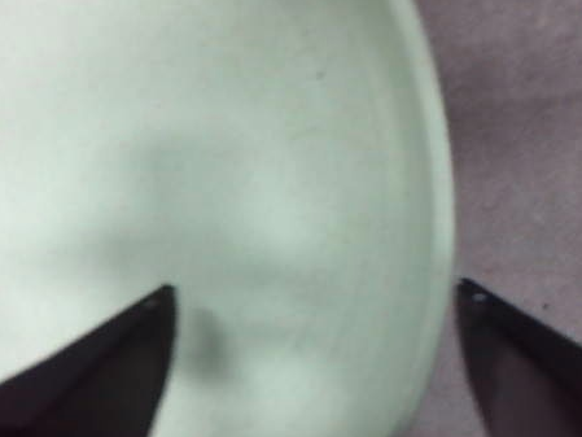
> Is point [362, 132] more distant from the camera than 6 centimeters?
yes
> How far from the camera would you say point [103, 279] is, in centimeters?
The camera is 15 centimeters from point [103, 279].
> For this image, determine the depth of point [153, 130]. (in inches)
Roughly 6 inches.
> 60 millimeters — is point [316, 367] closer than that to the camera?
no
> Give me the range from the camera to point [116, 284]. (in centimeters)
Looks like 15 centimeters.
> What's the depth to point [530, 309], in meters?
The depth is 0.34 meters.
